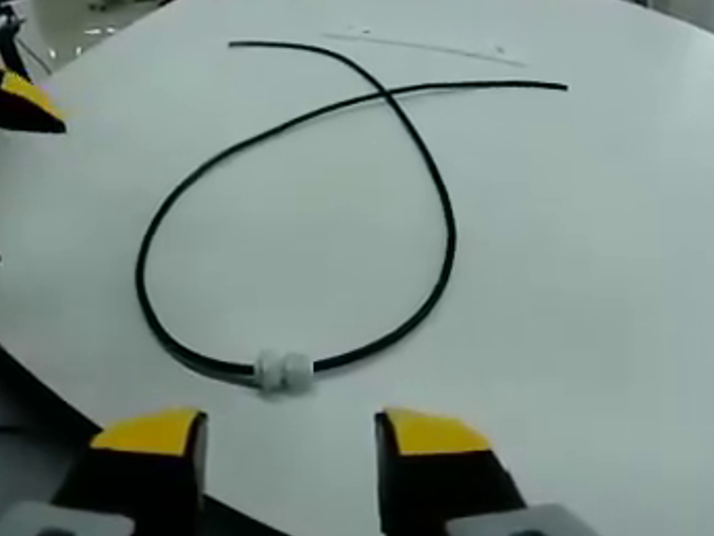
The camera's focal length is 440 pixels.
Which is farther out, the point at column 270, row 185 or the point at column 277, row 271? Tell me briefly.
The farther one is the point at column 270, row 185.
I want to know how far the point at column 231, row 451 is from the camera. Measure in mm. Tell me briefly.
About 217 mm from the camera.
Q: distance between the point at column 476, row 254 and the point at column 277, row 271, in mm? Tell me briefly.
roughly 141 mm
